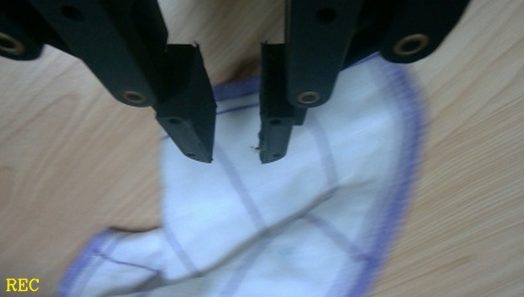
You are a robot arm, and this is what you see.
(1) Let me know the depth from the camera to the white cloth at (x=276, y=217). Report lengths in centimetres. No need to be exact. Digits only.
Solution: 13
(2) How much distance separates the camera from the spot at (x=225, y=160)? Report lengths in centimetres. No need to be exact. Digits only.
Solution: 12
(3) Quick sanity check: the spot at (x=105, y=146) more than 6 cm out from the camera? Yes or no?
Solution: Yes
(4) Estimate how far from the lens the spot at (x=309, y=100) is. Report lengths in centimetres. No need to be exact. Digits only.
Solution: 7
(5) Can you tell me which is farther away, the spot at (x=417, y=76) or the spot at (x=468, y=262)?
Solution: spot at (x=468, y=262)
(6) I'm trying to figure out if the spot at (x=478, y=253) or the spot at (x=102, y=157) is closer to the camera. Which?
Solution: spot at (x=102, y=157)
